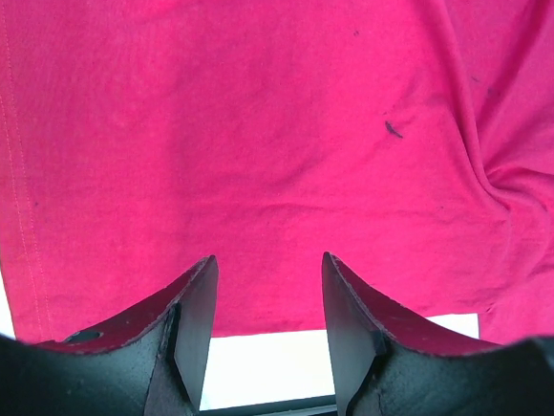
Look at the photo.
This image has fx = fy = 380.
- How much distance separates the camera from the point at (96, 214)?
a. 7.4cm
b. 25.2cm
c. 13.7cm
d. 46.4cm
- b
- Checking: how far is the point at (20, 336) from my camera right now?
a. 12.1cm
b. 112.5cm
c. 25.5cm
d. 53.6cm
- c
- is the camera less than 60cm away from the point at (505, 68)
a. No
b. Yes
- b
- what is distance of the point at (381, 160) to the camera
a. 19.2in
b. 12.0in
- b
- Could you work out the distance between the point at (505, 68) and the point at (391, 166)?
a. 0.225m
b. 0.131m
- b
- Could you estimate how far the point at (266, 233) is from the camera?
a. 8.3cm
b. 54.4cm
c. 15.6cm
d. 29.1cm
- d
